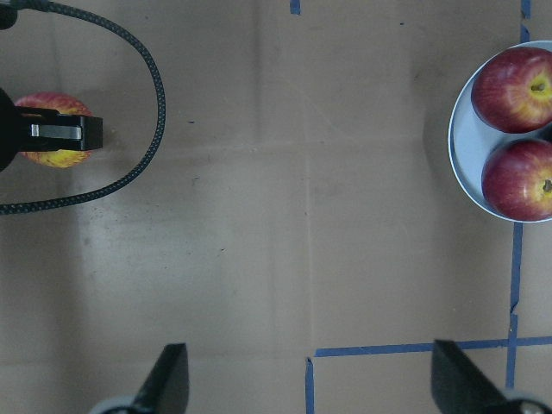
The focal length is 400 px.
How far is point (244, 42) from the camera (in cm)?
40.8
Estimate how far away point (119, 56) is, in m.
0.409
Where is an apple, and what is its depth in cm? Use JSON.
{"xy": [512, 85], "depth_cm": 34.8}
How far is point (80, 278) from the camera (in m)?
0.445
